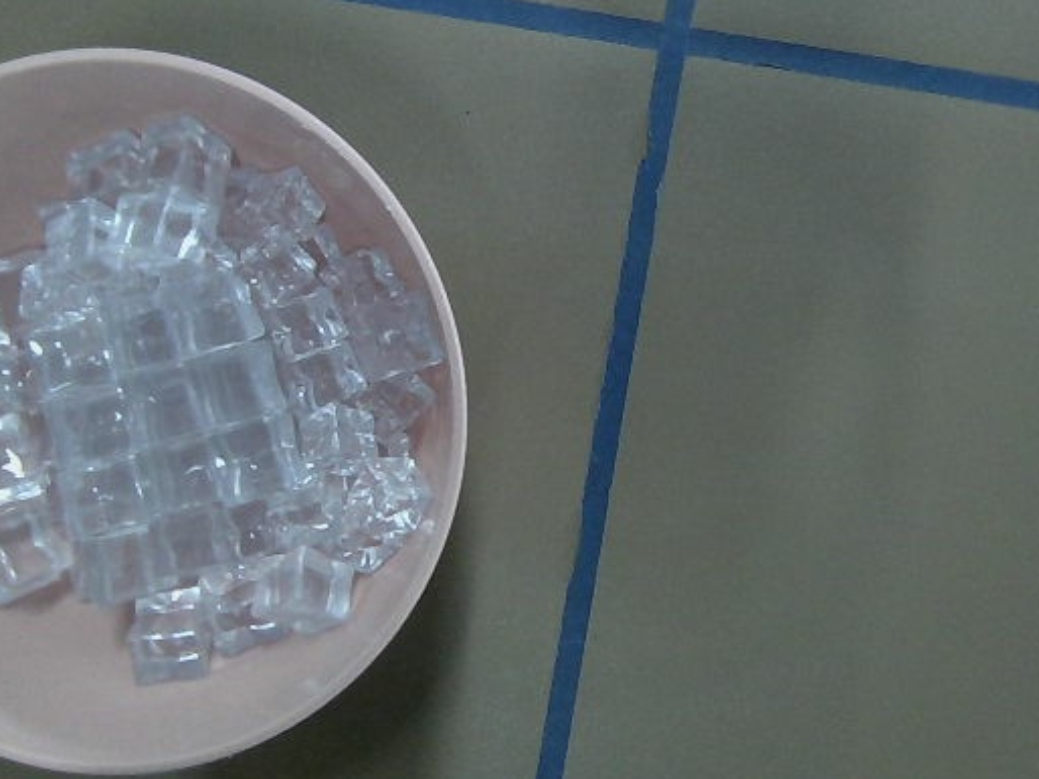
(1) How wide is the ice at 170,638 where the fingers would close on it, in inches? Number only.
Solution: 1.0
(2) How far is the ice at 170,638 from me, looking through this camera, in inches? Number only.
Solution: 12.1
